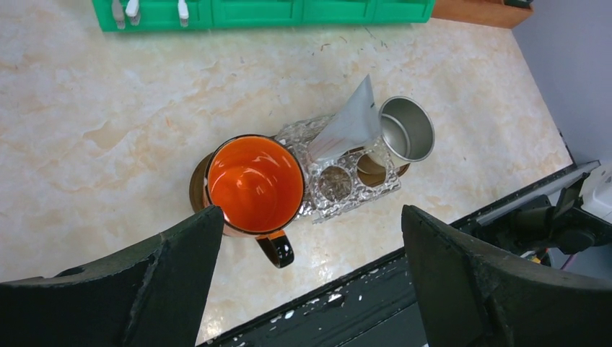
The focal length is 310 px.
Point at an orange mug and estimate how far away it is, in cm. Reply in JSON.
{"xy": [253, 177], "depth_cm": 34.9}
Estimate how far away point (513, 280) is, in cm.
6.7
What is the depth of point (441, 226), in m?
0.11
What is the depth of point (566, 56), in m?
0.64
